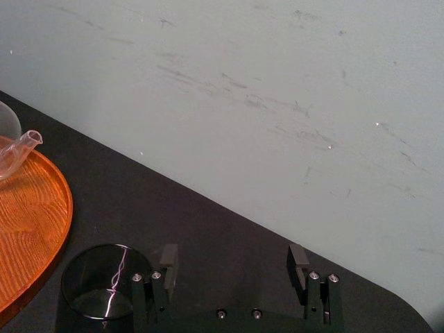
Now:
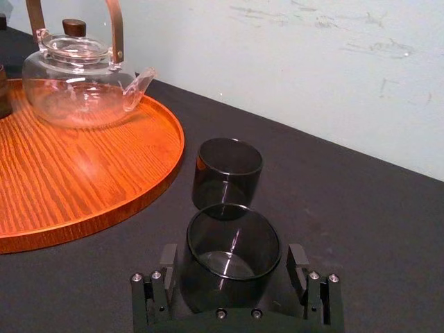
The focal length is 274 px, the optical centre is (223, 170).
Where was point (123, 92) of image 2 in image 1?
out of view
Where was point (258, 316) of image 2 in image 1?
on the gripper
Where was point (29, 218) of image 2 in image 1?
out of view
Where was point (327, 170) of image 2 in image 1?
[245, 264]
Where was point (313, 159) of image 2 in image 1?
[232, 249]
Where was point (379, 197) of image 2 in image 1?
[296, 303]
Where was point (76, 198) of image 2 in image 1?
out of view
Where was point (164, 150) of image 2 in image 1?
[39, 239]
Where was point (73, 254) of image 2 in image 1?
out of view
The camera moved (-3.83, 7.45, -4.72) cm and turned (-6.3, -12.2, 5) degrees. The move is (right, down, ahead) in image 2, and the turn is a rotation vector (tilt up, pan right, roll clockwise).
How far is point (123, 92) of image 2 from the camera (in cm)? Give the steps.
In image 1: out of view, so can't triangulate
Depth by eye ≈ 35.5 cm
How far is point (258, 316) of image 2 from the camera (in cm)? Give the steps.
In image 1: it moves with the camera, so can't triangulate
Depth by eye ≈ 12.5 cm
